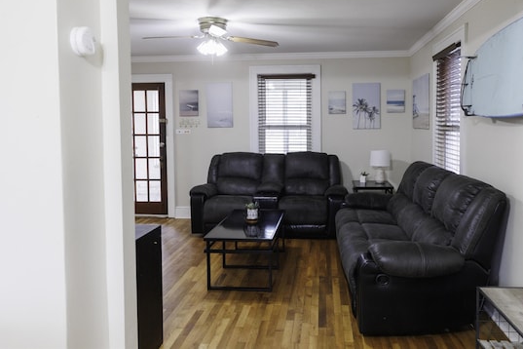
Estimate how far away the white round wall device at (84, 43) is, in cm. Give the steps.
Edge pixels: (83, 26), (83, 56)
Real span ≈ 11.2 cm
Apparent span = 56 - 26 = 30 px
Focal length ≈ 380 px
Depth = focal length × real span / apparent span = 380 × 11.2 / 30 = 141.9 cm
